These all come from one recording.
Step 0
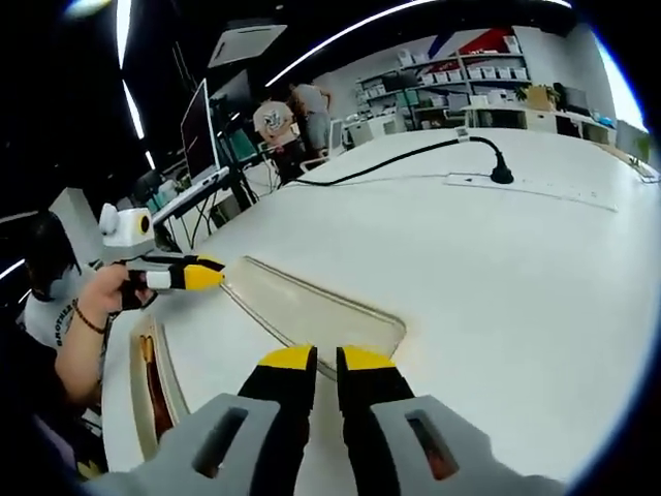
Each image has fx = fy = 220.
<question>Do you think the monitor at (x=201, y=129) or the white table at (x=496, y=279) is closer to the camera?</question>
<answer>the white table</answer>
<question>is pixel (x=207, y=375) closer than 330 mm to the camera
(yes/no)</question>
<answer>yes</answer>
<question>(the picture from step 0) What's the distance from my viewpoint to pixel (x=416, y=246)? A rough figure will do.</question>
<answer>182 mm</answer>
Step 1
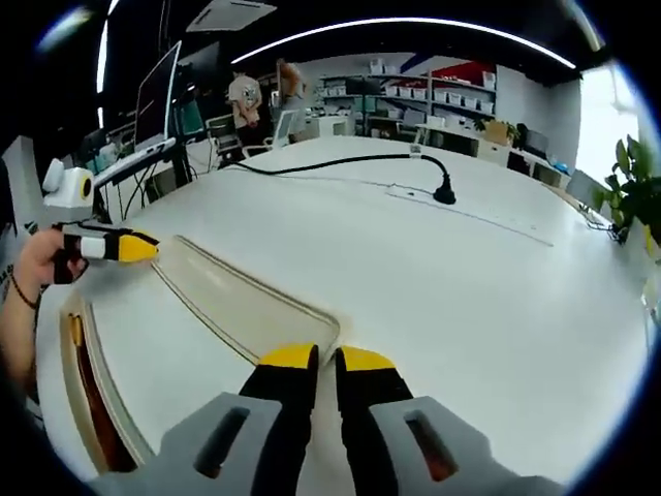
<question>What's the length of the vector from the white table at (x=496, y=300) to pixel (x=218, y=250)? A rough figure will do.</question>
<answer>265 mm</answer>
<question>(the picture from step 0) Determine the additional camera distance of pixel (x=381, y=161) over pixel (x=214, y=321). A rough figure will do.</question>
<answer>274 mm</answer>
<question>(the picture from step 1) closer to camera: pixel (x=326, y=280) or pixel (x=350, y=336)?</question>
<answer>pixel (x=350, y=336)</answer>
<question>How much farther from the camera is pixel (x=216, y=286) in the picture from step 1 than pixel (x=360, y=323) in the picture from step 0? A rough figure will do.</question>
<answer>26 mm</answer>
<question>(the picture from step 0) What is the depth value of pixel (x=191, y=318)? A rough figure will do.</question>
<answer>207 mm</answer>
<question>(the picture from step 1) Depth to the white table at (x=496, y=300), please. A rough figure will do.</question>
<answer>136 mm</answer>
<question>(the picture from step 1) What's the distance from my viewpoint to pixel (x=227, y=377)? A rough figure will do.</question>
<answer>102 mm</answer>
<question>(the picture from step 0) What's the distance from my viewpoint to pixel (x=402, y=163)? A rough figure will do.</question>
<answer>400 mm</answer>
